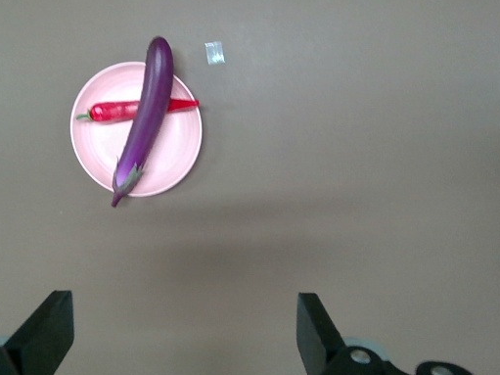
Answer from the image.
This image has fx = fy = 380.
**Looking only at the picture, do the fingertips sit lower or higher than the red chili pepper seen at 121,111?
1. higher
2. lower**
2.

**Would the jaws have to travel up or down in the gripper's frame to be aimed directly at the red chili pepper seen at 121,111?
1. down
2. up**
2.

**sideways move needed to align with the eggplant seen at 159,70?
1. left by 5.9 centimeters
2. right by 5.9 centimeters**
1.

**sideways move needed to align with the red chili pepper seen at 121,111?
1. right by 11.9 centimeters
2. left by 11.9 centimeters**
2.

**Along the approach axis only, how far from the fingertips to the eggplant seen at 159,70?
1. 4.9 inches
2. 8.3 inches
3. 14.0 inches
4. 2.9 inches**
3.

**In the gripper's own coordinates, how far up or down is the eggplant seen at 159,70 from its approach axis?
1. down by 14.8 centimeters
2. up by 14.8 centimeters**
2.

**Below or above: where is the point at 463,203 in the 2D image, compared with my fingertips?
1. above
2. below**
1.

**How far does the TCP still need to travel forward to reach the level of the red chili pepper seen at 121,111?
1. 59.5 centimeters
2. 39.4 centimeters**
2.

